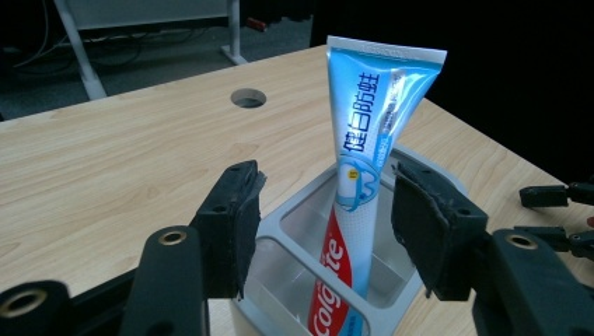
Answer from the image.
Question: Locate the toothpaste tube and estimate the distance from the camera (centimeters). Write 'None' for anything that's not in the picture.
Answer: (x=367, y=161), 15.1 centimeters

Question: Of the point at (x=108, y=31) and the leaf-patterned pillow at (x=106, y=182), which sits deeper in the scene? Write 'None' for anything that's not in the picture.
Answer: None

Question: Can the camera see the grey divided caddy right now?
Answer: yes

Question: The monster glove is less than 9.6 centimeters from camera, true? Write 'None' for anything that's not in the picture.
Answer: None

